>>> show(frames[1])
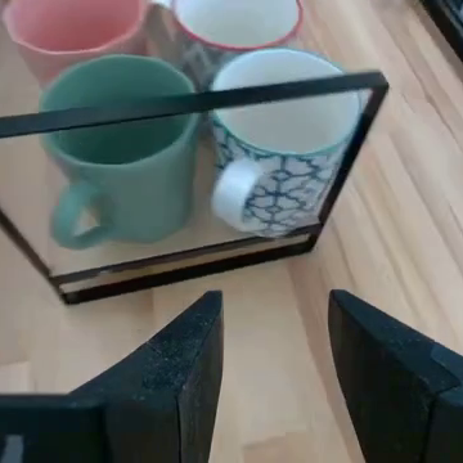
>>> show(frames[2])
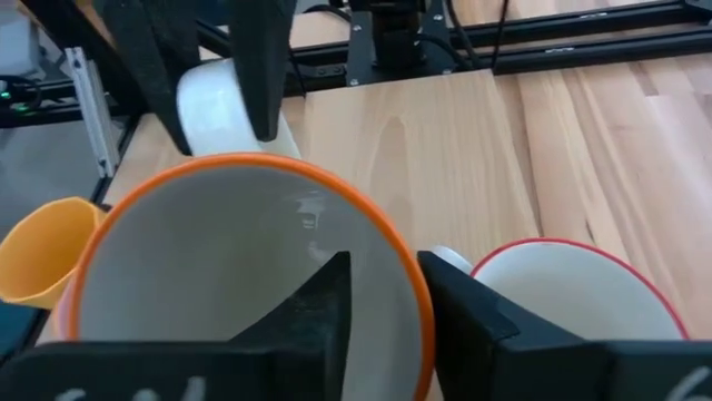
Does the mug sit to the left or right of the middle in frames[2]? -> left
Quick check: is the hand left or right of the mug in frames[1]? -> right
